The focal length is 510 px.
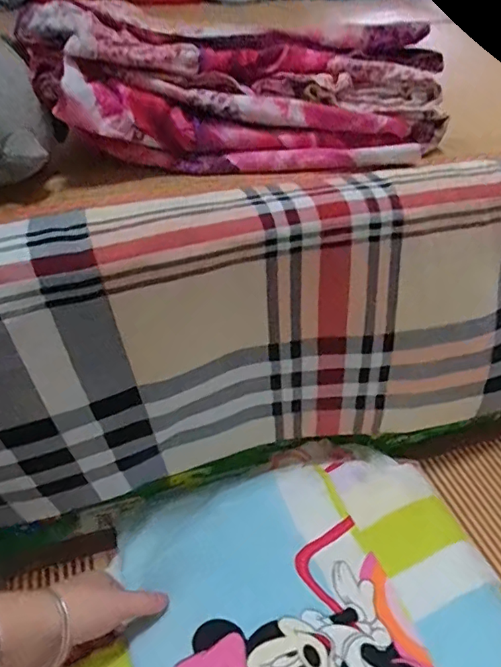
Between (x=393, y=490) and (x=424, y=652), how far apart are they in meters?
0.158

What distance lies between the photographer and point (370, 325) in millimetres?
491

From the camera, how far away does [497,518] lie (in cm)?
63.7

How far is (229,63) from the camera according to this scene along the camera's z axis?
469 millimetres

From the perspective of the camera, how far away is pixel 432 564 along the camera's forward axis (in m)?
0.501

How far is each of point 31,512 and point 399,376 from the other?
40.5cm

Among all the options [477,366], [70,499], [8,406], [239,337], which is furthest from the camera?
[477,366]

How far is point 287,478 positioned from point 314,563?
3.80 inches

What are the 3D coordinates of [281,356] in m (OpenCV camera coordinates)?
(0.031, 0.023, 0.501)

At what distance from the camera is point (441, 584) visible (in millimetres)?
485

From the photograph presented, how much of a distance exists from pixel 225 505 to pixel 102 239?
0.324 meters

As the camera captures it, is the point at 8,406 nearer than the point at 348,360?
Yes

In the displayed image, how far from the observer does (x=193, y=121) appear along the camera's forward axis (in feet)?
1.478

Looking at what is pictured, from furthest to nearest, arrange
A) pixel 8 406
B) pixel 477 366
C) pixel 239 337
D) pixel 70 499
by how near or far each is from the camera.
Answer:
pixel 477 366 > pixel 70 499 > pixel 239 337 > pixel 8 406

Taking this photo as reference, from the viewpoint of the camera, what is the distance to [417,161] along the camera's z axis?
0.483 metres

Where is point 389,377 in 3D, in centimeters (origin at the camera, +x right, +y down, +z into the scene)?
(14.8, 4.7, 54.5)

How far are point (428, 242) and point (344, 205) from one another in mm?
96

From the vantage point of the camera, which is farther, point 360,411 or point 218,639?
point 360,411

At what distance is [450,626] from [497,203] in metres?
0.385

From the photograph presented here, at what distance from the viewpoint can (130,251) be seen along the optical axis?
374 millimetres

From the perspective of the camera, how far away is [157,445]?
516 mm

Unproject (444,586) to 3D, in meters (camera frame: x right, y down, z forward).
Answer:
(0.184, 0.239, 0.485)
